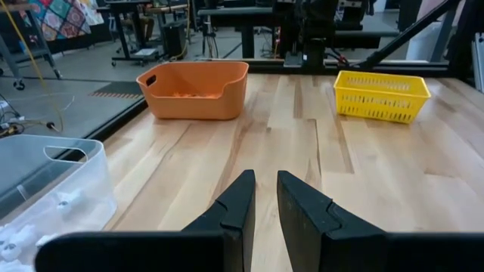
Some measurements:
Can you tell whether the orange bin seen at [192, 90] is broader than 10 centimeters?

Yes.

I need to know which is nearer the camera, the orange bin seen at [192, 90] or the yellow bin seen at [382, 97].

The yellow bin.

